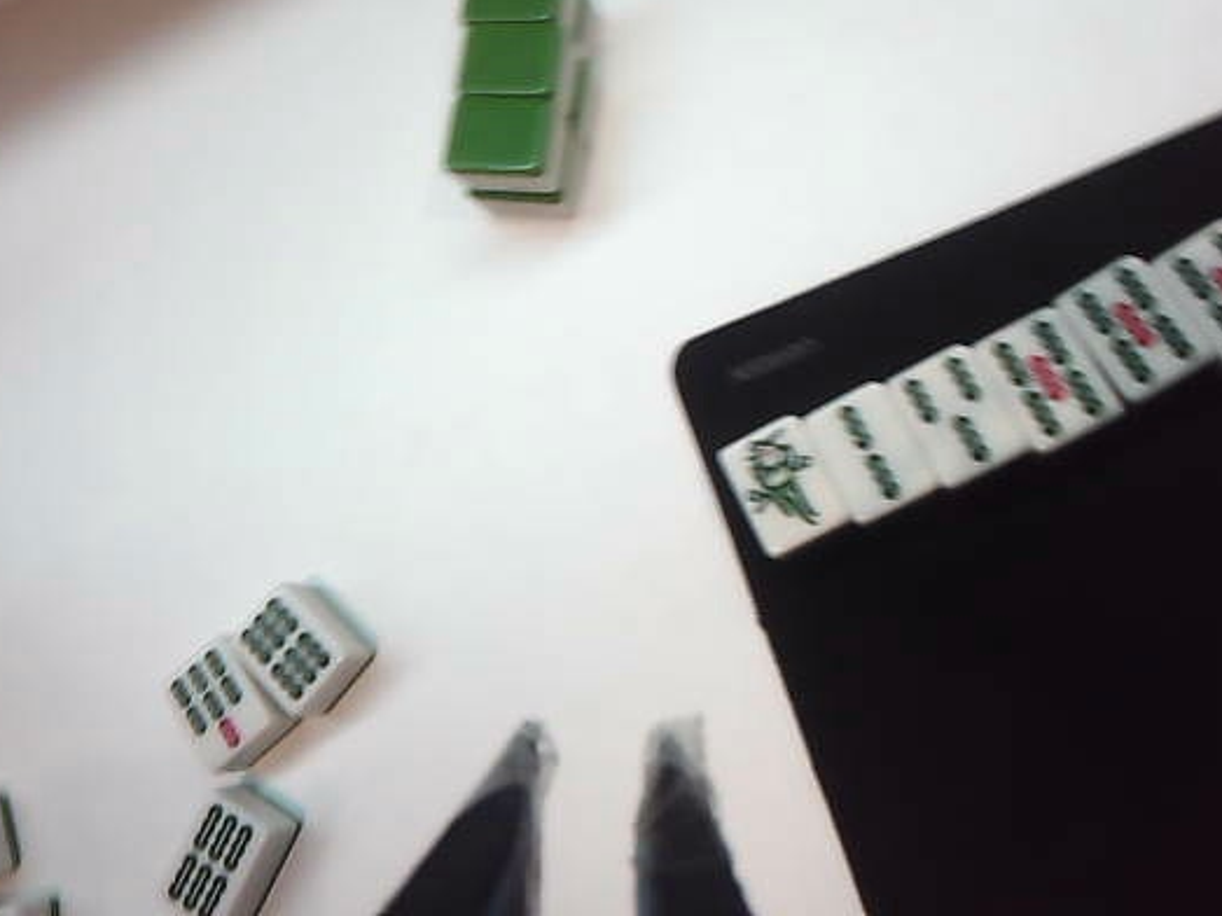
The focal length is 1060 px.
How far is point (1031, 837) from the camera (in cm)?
35.3
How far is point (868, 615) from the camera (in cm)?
38.4
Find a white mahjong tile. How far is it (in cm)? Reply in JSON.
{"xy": [786, 494], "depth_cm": 38.0}
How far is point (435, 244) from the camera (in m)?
0.476
